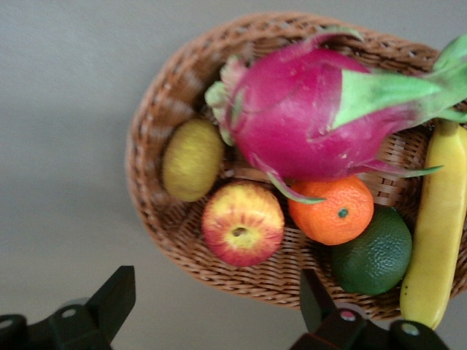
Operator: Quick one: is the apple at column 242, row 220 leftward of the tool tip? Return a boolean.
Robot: False
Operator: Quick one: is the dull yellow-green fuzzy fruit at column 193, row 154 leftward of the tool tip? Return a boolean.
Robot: True
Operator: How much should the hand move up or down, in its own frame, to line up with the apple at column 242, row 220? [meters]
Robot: 0.023 m up
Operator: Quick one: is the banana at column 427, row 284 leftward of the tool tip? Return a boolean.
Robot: False
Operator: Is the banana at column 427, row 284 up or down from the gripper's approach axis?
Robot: Down
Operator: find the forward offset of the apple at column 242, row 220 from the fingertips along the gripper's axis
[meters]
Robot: 0.062 m
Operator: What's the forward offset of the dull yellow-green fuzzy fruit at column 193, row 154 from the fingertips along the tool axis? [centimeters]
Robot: 5.4 cm
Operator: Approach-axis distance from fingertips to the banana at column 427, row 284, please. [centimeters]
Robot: 7.7 cm
